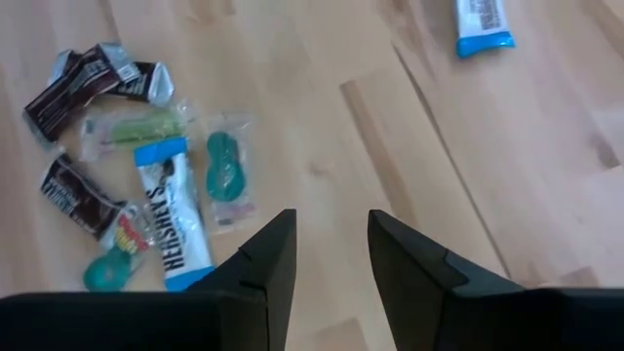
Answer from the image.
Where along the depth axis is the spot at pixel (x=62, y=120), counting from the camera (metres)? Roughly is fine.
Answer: 0.21m.
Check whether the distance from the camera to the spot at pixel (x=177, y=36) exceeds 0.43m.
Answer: Nope.
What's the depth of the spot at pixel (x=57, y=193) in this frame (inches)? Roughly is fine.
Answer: 8in from the camera.
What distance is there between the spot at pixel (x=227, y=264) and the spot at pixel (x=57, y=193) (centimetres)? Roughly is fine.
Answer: 20cm
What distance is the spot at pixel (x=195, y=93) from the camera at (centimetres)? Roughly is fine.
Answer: 21cm from the camera.
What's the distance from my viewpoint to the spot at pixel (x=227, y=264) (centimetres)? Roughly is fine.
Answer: Somewhere near 7cm.
